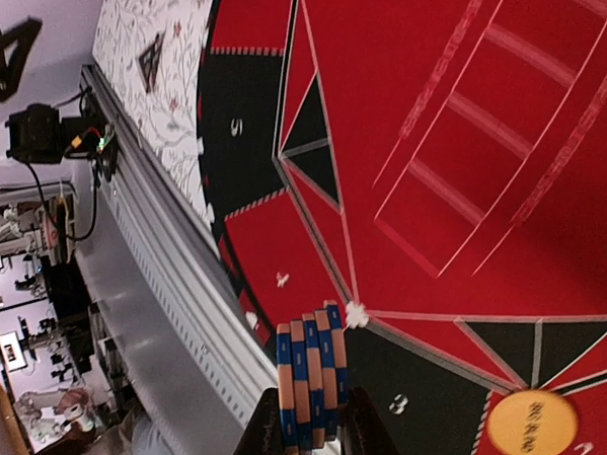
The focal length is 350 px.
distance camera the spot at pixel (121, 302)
56.1 centimetres, roughly.
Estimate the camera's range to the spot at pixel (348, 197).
Depth: 18.8 centimetres.
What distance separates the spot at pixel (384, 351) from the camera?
Maybe 19.0 centimetres.
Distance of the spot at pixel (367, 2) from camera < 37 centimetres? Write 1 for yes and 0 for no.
1
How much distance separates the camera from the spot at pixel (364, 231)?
I'd say 18.5 centimetres.
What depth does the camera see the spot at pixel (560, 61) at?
Approximately 10.1 centimetres.
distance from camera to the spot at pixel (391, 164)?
I'd estimate 16.7 centimetres.
